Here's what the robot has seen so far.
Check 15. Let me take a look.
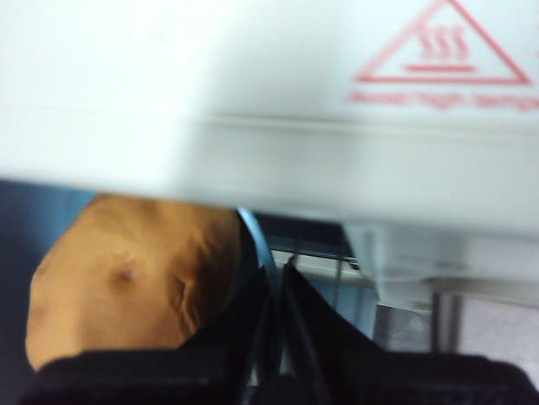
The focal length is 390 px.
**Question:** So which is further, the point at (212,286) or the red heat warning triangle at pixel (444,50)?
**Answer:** point at (212,286)

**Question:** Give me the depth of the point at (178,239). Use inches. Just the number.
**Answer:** 4.4

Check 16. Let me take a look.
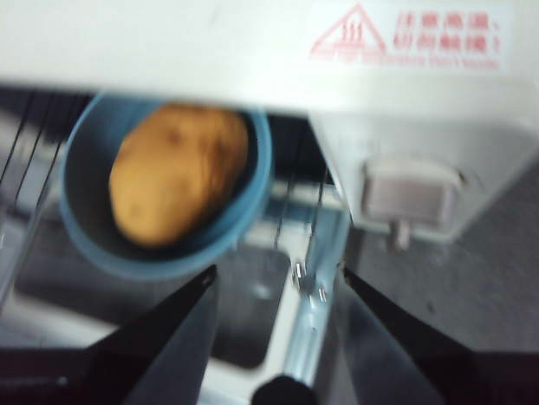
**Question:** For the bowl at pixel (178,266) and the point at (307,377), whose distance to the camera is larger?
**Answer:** point at (307,377)

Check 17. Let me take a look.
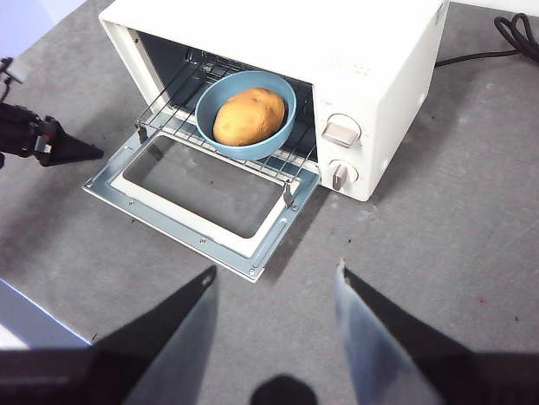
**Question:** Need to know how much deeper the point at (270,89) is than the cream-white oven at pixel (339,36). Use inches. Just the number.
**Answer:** 3.4

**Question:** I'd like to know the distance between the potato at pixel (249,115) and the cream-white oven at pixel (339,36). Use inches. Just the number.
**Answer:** 5.0

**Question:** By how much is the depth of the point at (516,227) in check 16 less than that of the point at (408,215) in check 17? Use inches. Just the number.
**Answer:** 8.9

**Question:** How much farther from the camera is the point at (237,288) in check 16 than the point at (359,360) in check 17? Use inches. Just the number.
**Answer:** 8.4

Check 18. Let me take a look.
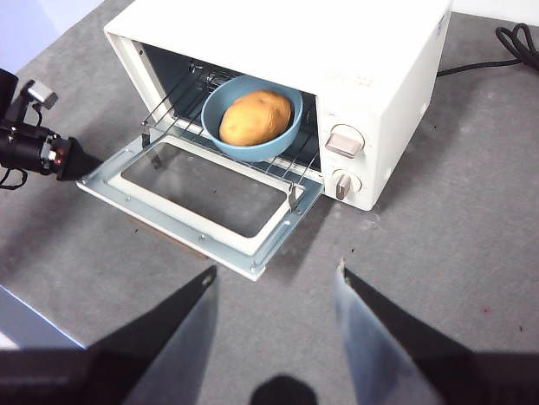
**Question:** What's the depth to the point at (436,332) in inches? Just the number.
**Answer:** 3.5

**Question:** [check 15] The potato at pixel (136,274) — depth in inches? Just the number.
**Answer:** 4.2

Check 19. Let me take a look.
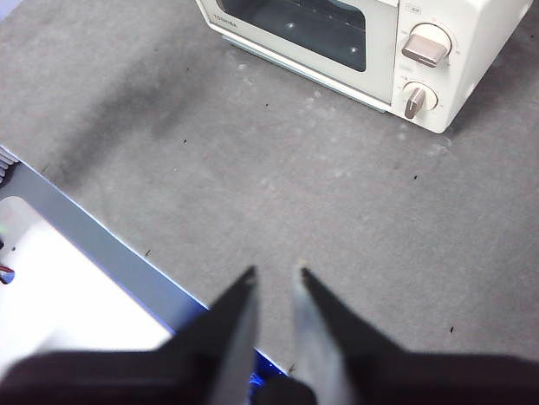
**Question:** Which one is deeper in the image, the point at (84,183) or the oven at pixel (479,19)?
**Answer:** point at (84,183)

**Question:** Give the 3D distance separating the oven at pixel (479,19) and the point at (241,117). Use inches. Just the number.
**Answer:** 12.3

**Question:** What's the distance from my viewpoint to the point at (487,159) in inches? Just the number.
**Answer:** 17.1

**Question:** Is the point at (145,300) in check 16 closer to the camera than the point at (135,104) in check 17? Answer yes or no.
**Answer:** yes

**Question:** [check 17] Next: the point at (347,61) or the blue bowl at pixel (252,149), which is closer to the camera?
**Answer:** point at (347,61)

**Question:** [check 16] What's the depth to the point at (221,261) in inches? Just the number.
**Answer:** 12.9

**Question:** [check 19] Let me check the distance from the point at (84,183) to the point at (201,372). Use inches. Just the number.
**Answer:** 21.4

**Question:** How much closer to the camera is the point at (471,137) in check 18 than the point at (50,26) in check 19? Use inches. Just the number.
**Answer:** 5.2

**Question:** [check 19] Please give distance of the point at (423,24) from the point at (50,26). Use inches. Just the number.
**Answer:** 25.8

